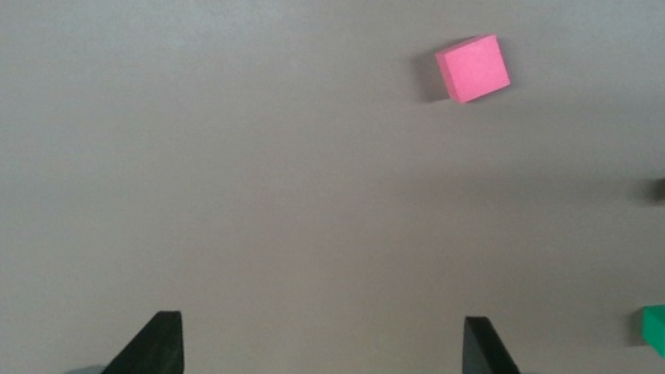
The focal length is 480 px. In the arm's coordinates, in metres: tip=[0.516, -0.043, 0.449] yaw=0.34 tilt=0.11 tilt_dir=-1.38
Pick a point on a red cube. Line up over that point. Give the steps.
Red cube: pixel (474, 67)
Spot straight below the gripper: (351, 141)
Gap right in the picture ≈ 0.140 m
Gap up in the picture ≈ 0.090 m
Picture right, in the arm's axes = (cos(yaw), sin(yaw)) = (cos(0.34), sin(0.34)) = (0.943, 0.333)
Picture up, in the arm's axes = (-sin(yaw), cos(yaw)) = (-0.333, 0.943)
Move = gap right × picture right + gap up × picture up = 0.140 × (0.943, 0.333) + 0.090 × (-0.333, 0.943) = (0.102, 0.131) m
New position = tip + move = (0.516, -0.043) + (0.102, 0.131) = (0.618, 0.088) m
Distance to move = √(0.102² + 0.131²) = 0.166 m
Already lined up (within 0.02 m)? 0.166 ≥ 0.02, so no
